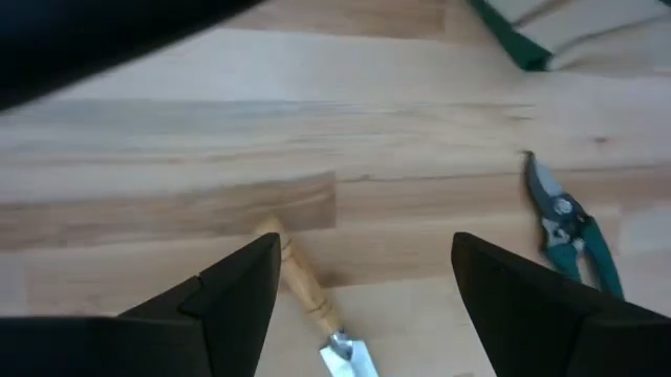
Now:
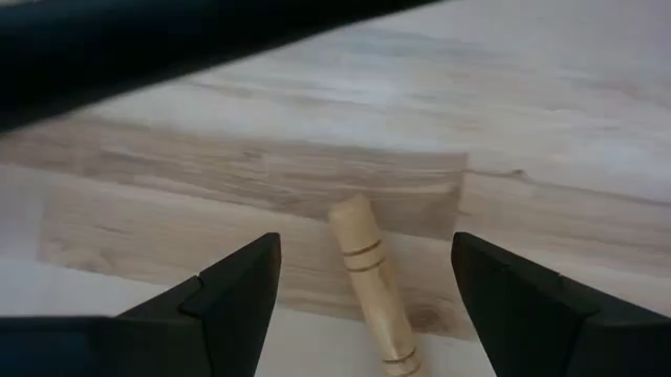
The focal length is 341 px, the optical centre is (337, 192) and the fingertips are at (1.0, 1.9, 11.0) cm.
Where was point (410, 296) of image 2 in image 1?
[316, 268]
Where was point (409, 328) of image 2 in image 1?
[319, 287]
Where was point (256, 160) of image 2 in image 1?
[192, 206]
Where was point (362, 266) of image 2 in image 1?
[285, 257]
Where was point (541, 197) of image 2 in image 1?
[386, 188]
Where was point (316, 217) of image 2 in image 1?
[245, 234]
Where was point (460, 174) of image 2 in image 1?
[332, 185]
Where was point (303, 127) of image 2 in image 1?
[221, 176]
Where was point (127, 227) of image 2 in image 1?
[104, 276]
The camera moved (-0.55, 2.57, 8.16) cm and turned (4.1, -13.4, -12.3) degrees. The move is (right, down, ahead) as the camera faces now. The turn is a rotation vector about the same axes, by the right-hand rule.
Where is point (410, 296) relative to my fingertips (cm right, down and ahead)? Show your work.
In image 1: (316, 268)
Lens distortion: small
Without the rotation = (316, 268) rotated by (-4.1, 13.4, 12.3) degrees = (377, 297)
Disparity in x = 377 − 410 = -33 px
Pixels from centre = 377 − 337 = 40 px
Depth = (focal length × move right − pixels from centre × move ahead) / disparity = (341 × (-0.55) − 40 × 8.16) / (-33) = (-187.55 − 326.4) / (-33) = -513.95 / (-33) = 15.6 cm
Right of the camera = (x − centre x) × depth / focal length = (410 − 337) × 15.6 / 341 = 3.3 cm
Down from the camera = (y − centre y) × depth / focal length = (296 − 192) × 15.6 / 341 = 4.8 cm
Offset = (right, down, depth) − fingertips = (3.3, 4.8, 15.6) − (1.0, 1.9, 11.0) = (2.3, 2.9, 4.6) cm
Between the fingers? no
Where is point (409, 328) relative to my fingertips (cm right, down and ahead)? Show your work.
In image 1: (319, 287)
Lens distortion: small
Without the rotation = (319, 287) rotated by (-4.1, 13.4, 12.3) degrees = (376, 317)
Disparity in x = 376 − 409 = -33 px
Pixels from centre = 376 − 337 = 39 px
Depth = (focal length × move right − pixels from centre × move ahead) / disparity = (341 × (-0.55) − 39 × 8.16) / (-33) = (-187.55 − 318.24) / (-33) = -505.79 / (-33) = 15.3 cm
Right of the camera = (x − centre x) × depth / focal length = (409 − 337) × 15.3 / 341 = 3.2 cm
Down from the camera = (y − centre y) × depth / focal length = (328 − 192) × 15.3 / 341 = 6.1 cm
Offset = (right, down, depth) − fingertips = (3.2, 6.1, 15.3) − (1.0, 1.9, 11.0) = (2.2, 4.2, 4.3) cm
Between the fingers? no
